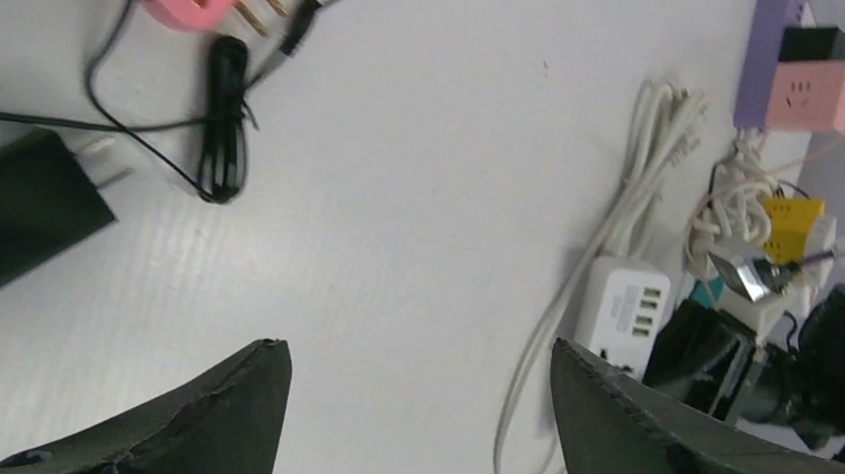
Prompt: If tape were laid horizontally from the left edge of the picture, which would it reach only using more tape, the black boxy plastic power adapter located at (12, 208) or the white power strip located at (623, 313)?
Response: the white power strip

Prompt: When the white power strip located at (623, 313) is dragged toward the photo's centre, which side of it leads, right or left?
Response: left

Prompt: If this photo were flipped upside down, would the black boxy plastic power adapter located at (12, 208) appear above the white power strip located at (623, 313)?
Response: no

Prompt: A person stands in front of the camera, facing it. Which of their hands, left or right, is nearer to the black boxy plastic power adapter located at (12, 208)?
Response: right

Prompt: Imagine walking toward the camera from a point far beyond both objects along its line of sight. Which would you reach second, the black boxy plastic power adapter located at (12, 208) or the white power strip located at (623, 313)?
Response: the black boxy plastic power adapter

